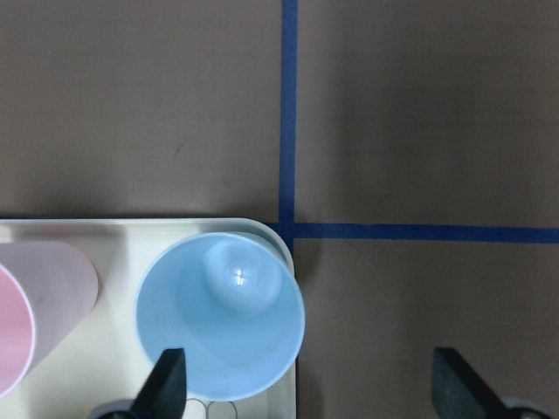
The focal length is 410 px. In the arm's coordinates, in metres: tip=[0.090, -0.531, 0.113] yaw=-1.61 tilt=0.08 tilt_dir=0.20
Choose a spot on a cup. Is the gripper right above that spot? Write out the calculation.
Cup: pixel (220, 297)
Going straight down, the gripper lands at: (305, 293)
Gap right in the image ≈ -0.056 m
Gap up in the image ≈ -0.001 m
Image right, in the arm's axes = (cos(yaw), sin(yaw)) = (cos(-1.61), sin(-1.61)) = (-0.039, -0.999)
Image up, in the arm's axes = (-sin(yaw), cos(yaw)) = (0.999, -0.039)
Move = gap right · image right + gap up · image up = -0.056 · (-0.039, -0.999) + (-0.001) · (0.999, -0.039) = (0.001, 0.056) m
Target = tip + move = (0.090, -0.531) + (0.001, 0.056) = (0.091, -0.475) m
Distance to move = √(0.001² + 0.056²) = 0.056 m
Lined up (within 0.02 m)? 0.056 ≥ 0.02, so no
